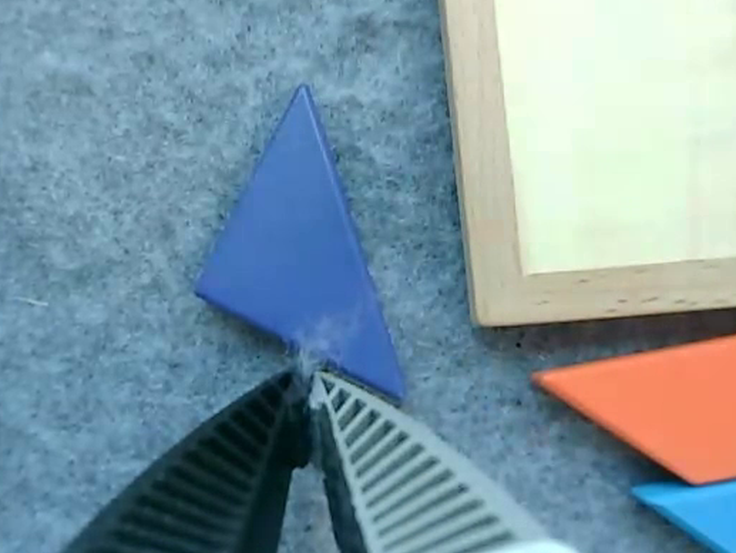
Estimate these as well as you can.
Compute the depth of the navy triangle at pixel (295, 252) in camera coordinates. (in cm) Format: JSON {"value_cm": 12.1}
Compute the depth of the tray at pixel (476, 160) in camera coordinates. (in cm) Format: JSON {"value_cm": 12.5}
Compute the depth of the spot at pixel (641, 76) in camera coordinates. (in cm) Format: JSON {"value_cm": 12.9}
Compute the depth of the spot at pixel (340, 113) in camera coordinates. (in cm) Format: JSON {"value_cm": 13.3}
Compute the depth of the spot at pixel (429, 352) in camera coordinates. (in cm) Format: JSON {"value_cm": 12.8}
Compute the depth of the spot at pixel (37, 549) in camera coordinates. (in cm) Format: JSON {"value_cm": 12.6}
